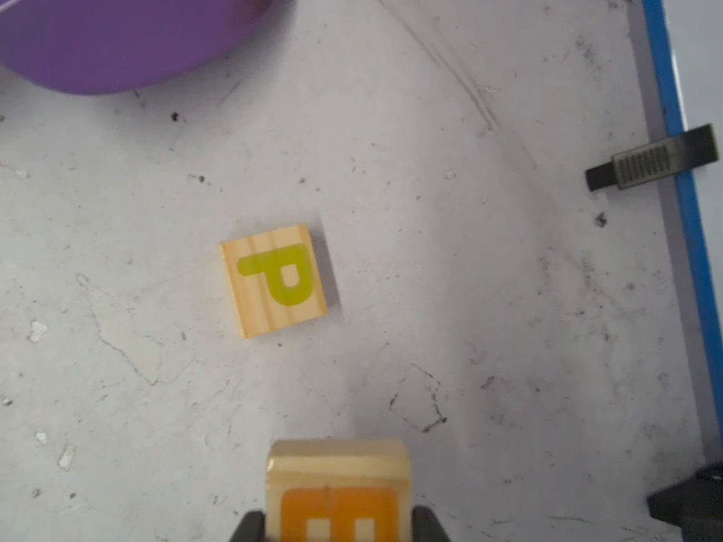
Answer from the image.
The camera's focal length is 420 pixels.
Which way, right or left, should the smooth purple trowel blade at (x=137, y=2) be shifted to be centred horizontally in the image?
Answer: right
To get the smooth purple trowel blade over to the block at (x=338, y=485), would it have to go right or left in the image?
Answer: right
Would the fingertips undershoot the level of the smooth purple trowel blade were the gripper moved 0.038 meters forward along its axis?
Answer: yes
In the image, is the block at (x=338, y=485) down or up with respect to the smooth purple trowel blade?
Answer: down
